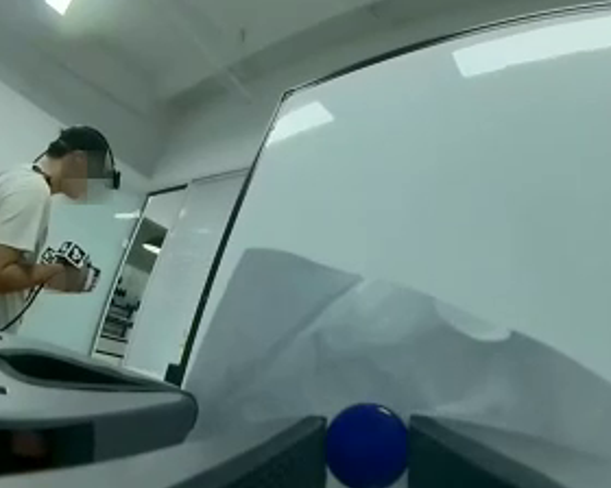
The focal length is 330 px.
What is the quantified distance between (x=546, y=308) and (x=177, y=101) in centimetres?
343.0

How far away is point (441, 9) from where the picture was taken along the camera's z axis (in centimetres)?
163.1

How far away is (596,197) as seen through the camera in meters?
0.22

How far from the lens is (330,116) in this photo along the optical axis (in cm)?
52.2

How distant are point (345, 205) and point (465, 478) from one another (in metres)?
0.36

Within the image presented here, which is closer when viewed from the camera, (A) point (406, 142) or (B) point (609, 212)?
(B) point (609, 212)

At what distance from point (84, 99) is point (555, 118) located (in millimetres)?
3604

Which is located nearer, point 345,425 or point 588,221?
point 345,425

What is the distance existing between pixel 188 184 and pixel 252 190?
96.12 inches

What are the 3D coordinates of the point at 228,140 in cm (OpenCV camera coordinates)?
(-62.2, -81.5, 258.1)

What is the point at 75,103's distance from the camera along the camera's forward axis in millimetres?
2685

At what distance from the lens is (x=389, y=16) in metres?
1.79

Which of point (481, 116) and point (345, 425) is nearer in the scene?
point (345, 425)

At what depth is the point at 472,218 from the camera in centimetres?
29.1

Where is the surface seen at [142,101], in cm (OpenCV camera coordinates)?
(-160.4, -137.4, 301.8)

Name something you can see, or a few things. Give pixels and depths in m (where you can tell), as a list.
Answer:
- sheet [411,347]
- blue ball-shaped magnet [367,447]: 0.102 m

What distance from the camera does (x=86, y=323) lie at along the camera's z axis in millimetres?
2833

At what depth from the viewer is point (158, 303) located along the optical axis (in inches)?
98.16
